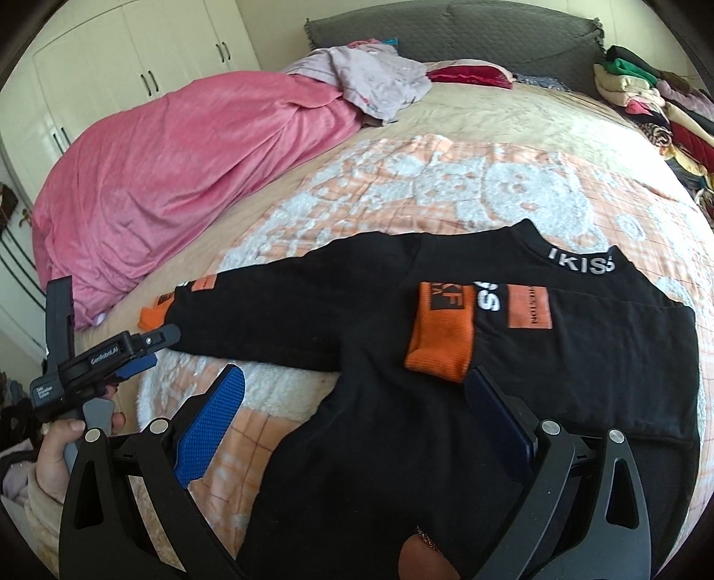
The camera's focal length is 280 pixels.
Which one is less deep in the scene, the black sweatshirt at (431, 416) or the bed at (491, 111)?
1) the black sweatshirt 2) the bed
1
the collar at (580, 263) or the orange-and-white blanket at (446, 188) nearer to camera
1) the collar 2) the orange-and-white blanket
1
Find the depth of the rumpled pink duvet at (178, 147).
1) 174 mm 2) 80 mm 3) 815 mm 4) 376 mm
4
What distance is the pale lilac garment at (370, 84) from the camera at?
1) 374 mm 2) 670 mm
2
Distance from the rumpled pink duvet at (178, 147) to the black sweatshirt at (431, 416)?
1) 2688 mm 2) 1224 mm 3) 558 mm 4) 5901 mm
3
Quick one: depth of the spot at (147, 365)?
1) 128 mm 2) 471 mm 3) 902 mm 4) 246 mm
4
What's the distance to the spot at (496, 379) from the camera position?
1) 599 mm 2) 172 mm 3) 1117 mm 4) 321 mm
2
